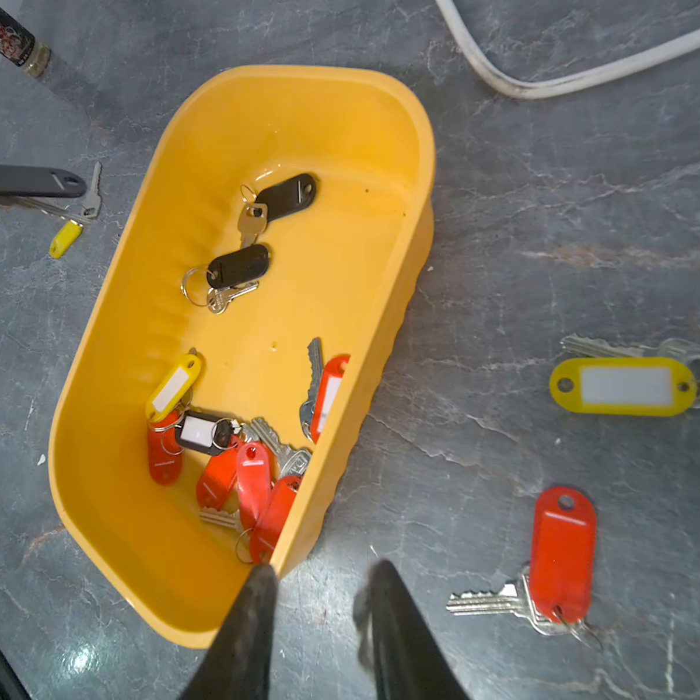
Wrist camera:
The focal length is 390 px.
Input: Sweeping right in the camera image, does the gripper travel toward or away from the plain red tag at x=561, y=567?
Output: toward
Input: Which has less clearance from the photo's bottom edge, the yellow-tagged key at x=596, y=385 or the plain red tag at x=561, y=567?
Output: the plain red tag
Input: If the image were rotated by two quarter turns, would the plain red tag at x=561, y=567 sit on the right or left?
Output: left
Input: For the yellow-tagged key at x=596, y=385 to stay on its side of the gripper but get farther away, must it move left or right in the camera's view?
Output: right
